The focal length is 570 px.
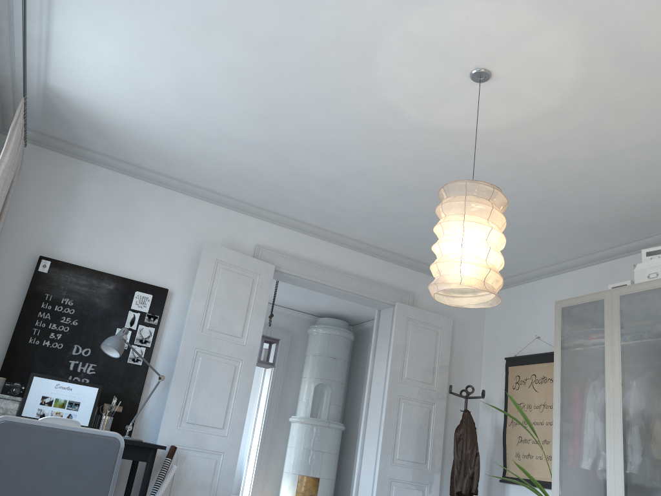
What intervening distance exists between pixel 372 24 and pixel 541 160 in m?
1.54

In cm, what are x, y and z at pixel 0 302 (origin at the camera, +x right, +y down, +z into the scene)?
(-232, 31, 403)

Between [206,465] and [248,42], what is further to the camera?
[206,465]

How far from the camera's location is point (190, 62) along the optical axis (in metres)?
3.27

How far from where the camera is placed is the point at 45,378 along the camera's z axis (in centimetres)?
370

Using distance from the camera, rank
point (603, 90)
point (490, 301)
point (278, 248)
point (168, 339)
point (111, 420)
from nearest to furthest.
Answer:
point (490, 301)
point (603, 90)
point (111, 420)
point (168, 339)
point (278, 248)

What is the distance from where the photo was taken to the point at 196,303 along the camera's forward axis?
4490 millimetres

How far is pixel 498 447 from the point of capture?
5.34 metres

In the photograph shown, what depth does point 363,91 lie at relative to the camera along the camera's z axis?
3276mm

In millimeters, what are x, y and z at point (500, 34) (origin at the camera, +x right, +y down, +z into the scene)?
(806, -1061, 2713)

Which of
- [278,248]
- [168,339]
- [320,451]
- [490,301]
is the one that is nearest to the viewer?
[490,301]

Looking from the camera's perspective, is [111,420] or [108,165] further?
[108,165]

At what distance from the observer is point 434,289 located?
257 cm

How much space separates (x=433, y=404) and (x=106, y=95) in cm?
381

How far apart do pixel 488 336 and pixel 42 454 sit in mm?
4771

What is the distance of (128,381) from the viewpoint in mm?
4232

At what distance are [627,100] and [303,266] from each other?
9.65 ft

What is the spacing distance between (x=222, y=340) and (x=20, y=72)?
91.7 inches

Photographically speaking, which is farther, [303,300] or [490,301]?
[303,300]

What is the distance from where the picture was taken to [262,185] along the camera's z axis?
4621 mm

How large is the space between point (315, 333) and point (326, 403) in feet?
3.19

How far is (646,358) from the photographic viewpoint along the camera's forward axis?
622cm

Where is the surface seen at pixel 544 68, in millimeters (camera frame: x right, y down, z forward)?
(1078, -958, 2882)
